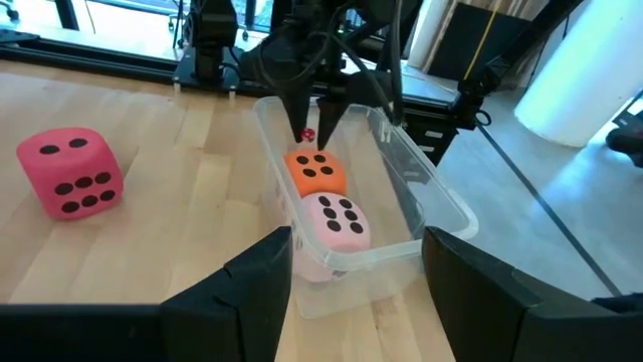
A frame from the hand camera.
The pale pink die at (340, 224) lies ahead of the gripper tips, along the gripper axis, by 234 mm.
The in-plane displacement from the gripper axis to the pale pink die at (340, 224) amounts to 6 mm to the right and 112 mm down.
